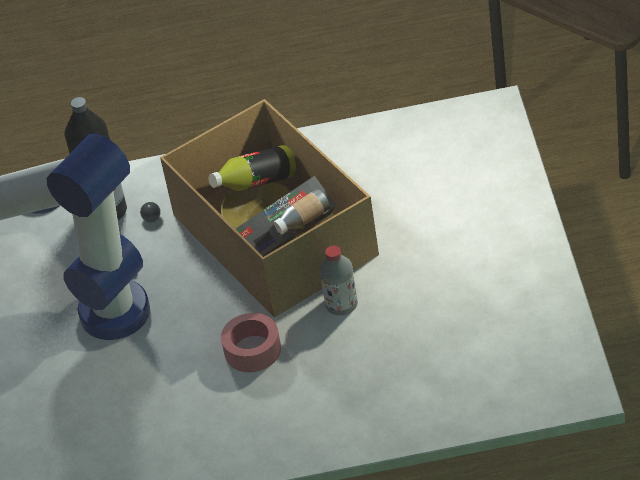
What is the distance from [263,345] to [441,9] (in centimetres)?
209.3

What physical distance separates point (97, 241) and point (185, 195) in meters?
0.319

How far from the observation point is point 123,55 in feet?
21.248

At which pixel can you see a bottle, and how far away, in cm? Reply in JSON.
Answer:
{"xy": [255, 169], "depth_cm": 481.5}

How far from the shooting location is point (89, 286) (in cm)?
461.1

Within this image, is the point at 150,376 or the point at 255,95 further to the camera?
the point at 255,95

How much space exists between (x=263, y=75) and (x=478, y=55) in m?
0.581

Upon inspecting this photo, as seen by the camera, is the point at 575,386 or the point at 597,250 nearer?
the point at 575,386

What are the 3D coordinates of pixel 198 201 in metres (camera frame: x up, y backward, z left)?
(0.078, -4.740, 0.245)

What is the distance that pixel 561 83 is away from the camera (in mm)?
6191

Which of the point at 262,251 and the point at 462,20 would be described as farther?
the point at 462,20

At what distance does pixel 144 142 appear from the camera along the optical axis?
622.4 cm

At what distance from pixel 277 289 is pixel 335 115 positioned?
161.6 cm

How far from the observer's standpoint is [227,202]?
16.005 feet

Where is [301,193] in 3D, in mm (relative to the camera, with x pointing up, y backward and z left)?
(94, -4741, 37)

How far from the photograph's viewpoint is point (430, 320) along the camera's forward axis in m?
4.644

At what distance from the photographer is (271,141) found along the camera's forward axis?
4.975 meters

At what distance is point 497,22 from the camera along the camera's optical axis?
586.8 cm
